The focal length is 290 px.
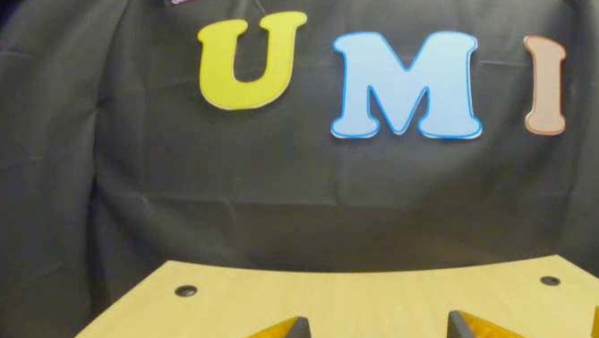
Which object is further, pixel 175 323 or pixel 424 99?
pixel 424 99

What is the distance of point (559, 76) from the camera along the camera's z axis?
49.4 centimetres

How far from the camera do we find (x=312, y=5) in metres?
0.647

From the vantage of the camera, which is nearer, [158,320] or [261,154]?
[158,320]

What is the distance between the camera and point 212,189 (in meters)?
0.773

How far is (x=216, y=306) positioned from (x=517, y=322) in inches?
24.34

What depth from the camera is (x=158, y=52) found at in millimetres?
778

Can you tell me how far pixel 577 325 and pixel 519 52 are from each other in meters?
0.768

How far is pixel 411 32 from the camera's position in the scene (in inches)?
23.52

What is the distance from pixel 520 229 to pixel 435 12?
0.711 meters

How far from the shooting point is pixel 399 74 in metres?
0.628

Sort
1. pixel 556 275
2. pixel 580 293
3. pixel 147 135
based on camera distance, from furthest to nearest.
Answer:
pixel 147 135 → pixel 556 275 → pixel 580 293

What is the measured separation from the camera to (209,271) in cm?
70.6

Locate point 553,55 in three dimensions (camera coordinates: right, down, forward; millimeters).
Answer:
(646, -385, 488)

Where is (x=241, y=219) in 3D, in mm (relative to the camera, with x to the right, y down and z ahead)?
(-163, 149, 763)

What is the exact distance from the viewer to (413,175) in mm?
659

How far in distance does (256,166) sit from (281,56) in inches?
12.60

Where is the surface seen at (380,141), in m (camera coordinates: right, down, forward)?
(0.193, -0.078, 0.672)

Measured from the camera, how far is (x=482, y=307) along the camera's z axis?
1.431ft

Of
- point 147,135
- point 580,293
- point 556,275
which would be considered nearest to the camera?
point 580,293

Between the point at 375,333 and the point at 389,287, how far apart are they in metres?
0.183

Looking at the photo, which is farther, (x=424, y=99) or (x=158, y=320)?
(x=424, y=99)

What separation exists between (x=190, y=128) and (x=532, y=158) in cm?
95.2
